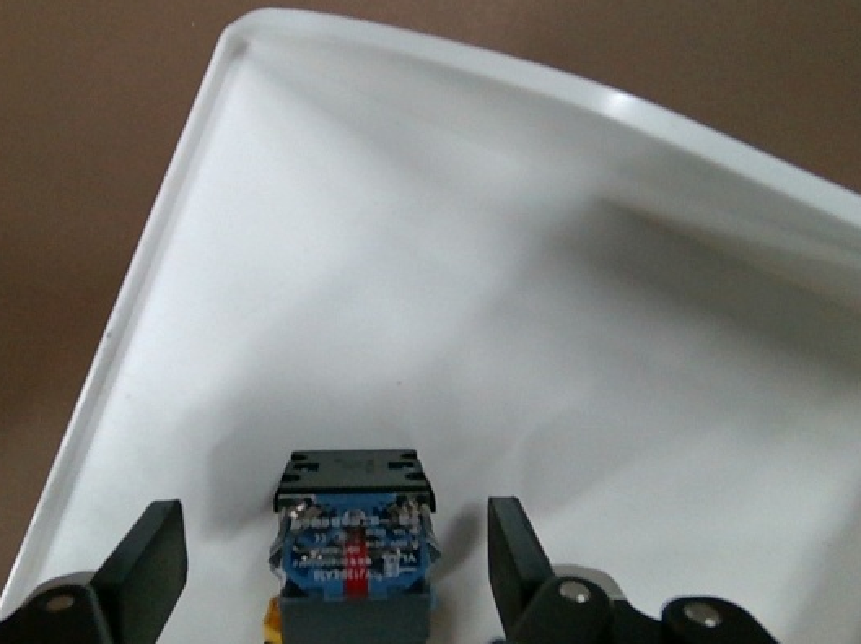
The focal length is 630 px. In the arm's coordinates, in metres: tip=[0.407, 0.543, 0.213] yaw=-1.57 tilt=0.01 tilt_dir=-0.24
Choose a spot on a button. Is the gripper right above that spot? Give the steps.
Button: pixel (349, 553)
Going straight down, the gripper lands at: (335, 517)
Offset right in the picture ≈ 0.005 m
Offset up in the picture ≈ 0.012 m, after correcting for the viewing angle (in raw pixels, the point is below the landing spot)
Picture right, in the arm's axes = (cos(yaw), sin(yaw)) = (cos(-1.57), sin(-1.57)) = (0.001, -1.000)
Picture up, in the arm's axes = (-sin(yaw), cos(yaw)) = (1.000, 0.001)
Move = offset right × picture right + offset up × picture up = 0.005 × (0.001, -1.000) + 0.012 × (1.000, 0.001) = (0.012, -0.005) m
Target = tip + move = (0.407, 0.543) + (0.012, -0.005) = (0.419, 0.538) m
Length of the move = √(0.012² + (-0.005)²) = 0.013 m
Lined up (within 0.02 m)? 0.013 < 0.02, so yes
